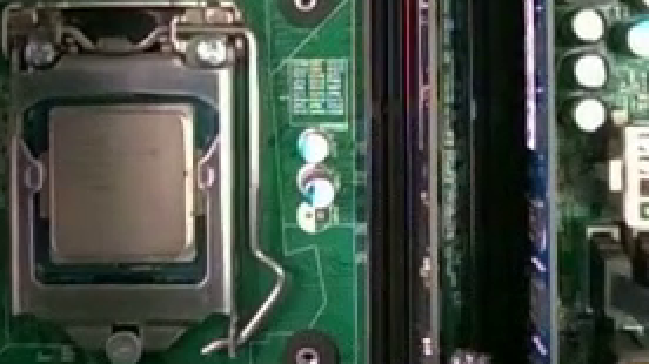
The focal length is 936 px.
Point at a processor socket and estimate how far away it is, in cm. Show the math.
Pixel: (121, 177)
Opposite edges: (121, 104), (121, 266)
Size in the image = 266 - 104 = 162 px
Physical size ≈ 3.3 cm
Depth = focal length · physical size / size in the image = 936 · 3.3 / 162 = 19.1 cm
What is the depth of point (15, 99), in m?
0.19
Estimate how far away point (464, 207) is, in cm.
19.3
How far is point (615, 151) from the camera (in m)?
0.18
